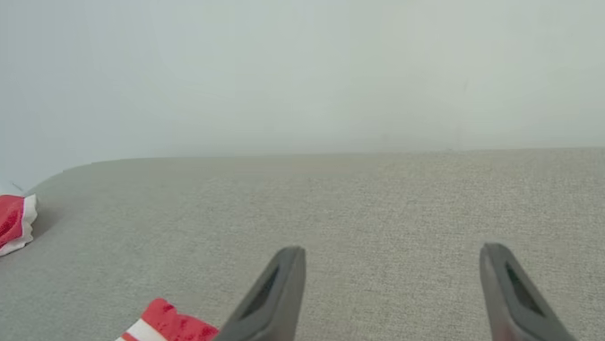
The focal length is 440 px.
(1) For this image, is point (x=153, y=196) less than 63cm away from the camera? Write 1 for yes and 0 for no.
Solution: 1
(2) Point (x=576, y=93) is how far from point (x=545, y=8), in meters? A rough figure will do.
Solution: Around 0.10m.
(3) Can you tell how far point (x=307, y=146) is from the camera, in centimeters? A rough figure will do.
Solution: Around 68cm.
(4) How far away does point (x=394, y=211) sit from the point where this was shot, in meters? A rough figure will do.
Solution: Around 0.35m.
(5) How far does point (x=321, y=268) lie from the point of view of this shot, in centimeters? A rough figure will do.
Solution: Around 32cm.
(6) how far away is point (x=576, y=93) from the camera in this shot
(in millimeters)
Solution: Around 458mm.
